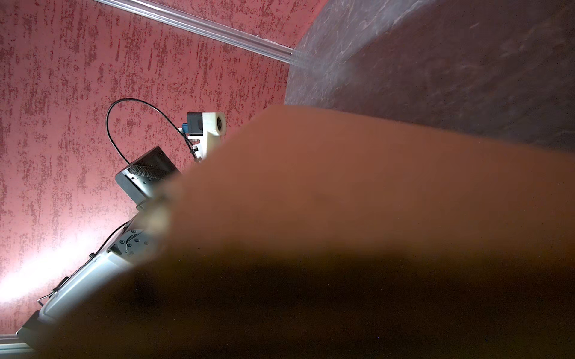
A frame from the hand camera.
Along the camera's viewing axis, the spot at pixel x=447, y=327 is 0.079 m out.
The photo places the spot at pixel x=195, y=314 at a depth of 0.091 m.
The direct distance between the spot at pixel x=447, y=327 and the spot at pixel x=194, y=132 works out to 0.304 m.
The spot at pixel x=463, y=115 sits 0.149 m from the camera.
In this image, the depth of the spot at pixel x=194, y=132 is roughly 0.287 m.
